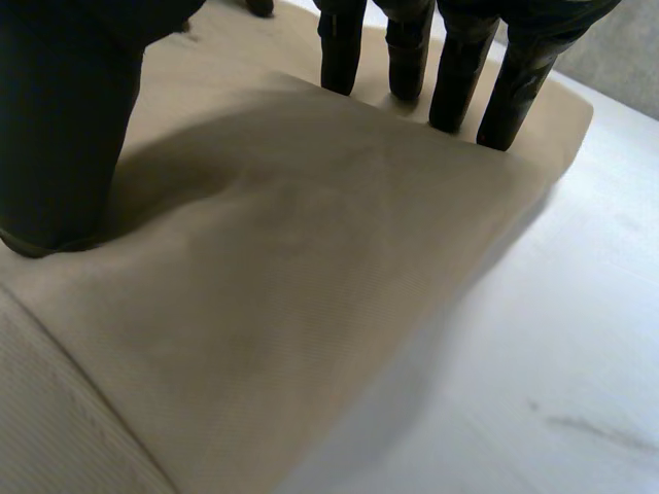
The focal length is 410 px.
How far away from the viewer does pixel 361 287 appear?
0.136 m

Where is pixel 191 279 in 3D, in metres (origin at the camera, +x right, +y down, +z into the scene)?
(-0.042, 0.011, 0.127)

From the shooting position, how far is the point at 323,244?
0.478 feet

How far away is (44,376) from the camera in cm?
9.9

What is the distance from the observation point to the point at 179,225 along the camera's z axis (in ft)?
0.464

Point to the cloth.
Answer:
(289, 289)

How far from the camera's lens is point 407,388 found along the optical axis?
0.121 metres

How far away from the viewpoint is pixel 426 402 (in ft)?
0.390

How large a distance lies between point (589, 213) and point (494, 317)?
132mm

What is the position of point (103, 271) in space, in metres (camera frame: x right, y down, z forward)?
(-0.068, 0.008, 0.123)

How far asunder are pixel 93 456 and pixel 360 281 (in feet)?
0.285

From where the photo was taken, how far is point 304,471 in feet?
0.330

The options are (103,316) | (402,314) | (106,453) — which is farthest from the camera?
(402,314)

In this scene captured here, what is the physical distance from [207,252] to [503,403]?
106mm

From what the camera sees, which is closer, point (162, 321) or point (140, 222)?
point (162, 321)

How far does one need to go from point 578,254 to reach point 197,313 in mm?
182

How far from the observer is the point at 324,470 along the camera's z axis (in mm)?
101

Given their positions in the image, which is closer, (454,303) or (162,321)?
(162,321)
